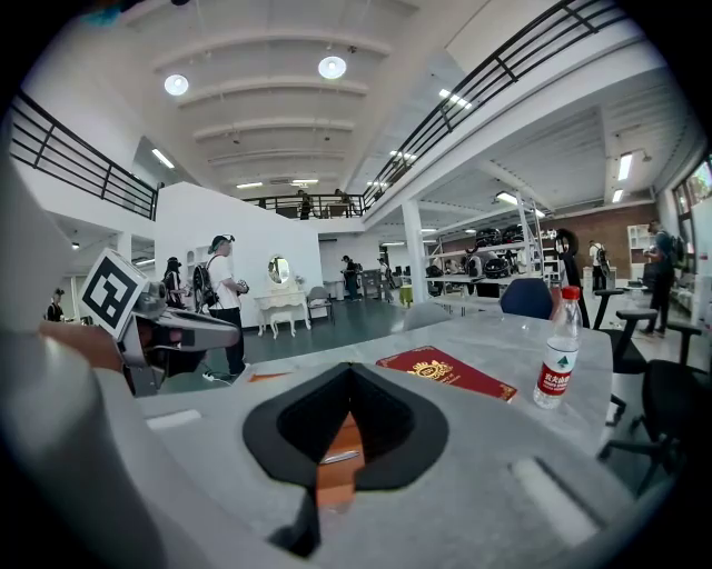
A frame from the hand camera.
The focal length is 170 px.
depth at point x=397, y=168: 340.5cm
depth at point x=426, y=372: 33.1cm
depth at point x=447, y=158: 194.9cm
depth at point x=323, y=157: 505.7cm
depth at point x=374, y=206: 427.9cm
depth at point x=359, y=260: 532.9cm
